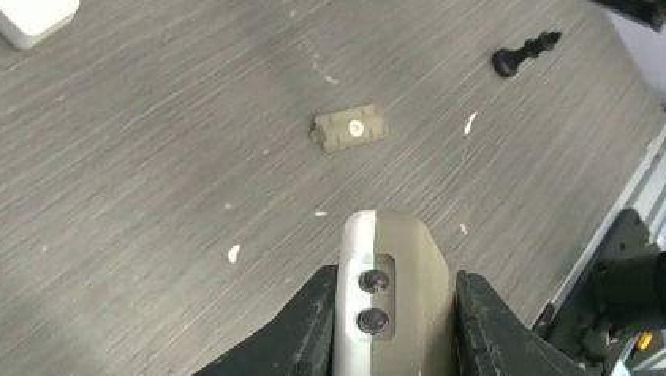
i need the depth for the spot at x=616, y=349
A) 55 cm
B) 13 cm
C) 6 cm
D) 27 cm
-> A
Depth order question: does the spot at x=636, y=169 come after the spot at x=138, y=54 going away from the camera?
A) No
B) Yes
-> B
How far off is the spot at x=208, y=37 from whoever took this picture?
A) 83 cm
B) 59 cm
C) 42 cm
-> C
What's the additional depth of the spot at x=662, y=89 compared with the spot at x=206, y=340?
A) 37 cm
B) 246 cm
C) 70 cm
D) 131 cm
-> A
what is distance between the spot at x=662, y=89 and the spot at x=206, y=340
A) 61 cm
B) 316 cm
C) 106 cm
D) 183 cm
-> A
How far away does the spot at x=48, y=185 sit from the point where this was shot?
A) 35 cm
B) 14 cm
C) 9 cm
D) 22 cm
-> A
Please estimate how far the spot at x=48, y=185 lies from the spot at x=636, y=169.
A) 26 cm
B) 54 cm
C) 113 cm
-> B
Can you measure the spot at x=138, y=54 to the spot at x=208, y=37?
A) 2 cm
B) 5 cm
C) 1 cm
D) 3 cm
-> B
